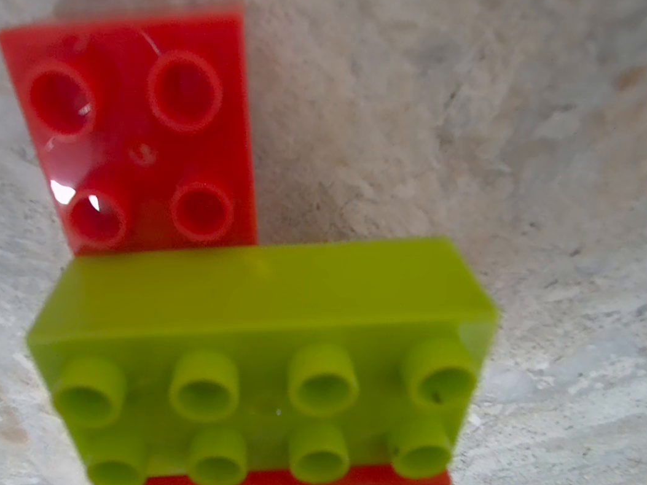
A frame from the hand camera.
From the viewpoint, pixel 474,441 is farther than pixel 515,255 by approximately 4cm.
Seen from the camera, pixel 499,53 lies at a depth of 8cm.
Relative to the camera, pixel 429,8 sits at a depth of 7cm.
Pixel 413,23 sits 8cm from the camera.
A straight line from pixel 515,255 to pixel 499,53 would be 4cm long.
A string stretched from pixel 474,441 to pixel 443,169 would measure 9cm.
